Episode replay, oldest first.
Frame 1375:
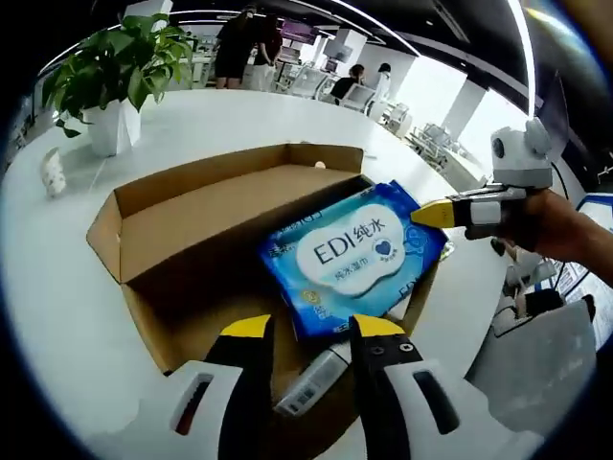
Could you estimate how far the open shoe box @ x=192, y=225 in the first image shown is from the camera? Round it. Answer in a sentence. Seen from the camera, the open shoe box @ x=192, y=225 in the first image shown lies at a depth of 6 in.
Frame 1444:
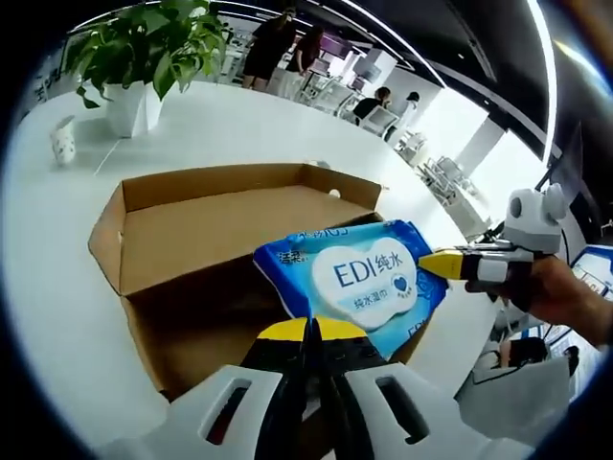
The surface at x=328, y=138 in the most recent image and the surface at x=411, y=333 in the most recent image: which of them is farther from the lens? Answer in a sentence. When the surface at x=328, y=138 in the most recent image and the surface at x=411, y=333 in the most recent image are compared by camera distance, the farther is the surface at x=328, y=138 in the most recent image.
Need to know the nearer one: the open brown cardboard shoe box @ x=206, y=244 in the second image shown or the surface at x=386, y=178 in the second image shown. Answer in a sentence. Depth-wise, of the open brown cardboard shoe box @ x=206, y=244 in the second image shown and the surface at x=386, y=178 in the second image shown, the nearer is the open brown cardboard shoe box @ x=206, y=244 in the second image shown.
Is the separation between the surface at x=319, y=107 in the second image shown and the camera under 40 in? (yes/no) No.
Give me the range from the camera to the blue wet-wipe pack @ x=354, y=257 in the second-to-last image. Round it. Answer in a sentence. Measured from the camera, the blue wet-wipe pack @ x=354, y=257 in the second-to-last image is 7 in away.
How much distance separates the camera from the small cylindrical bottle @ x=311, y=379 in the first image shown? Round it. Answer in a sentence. From the lens, the small cylindrical bottle @ x=311, y=379 in the first image shown is about 5 in away.
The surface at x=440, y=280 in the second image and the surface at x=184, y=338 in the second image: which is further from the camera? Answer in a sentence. Of the two, the surface at x=440, y=280 in the second image and the surface at x=184, y=338 in the second image, the farther is the surface at x=440, y=280 in the second image.
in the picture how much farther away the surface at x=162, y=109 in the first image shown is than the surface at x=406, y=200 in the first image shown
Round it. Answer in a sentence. Depth-wise, the surface at x=162, y=109 in the first image shown exceeds the surface at x=406, y=200 in the first image shown by 9 in.
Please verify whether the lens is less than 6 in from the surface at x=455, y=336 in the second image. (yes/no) No.
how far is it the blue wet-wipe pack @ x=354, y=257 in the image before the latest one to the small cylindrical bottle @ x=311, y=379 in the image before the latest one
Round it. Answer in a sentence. The small cylindrical bottle @ x=311, y=379 in the image before the latest one lies at a distance from the blue wet-wipe pack @ x=354, y=257 in the image before the latest one of about 5 in.
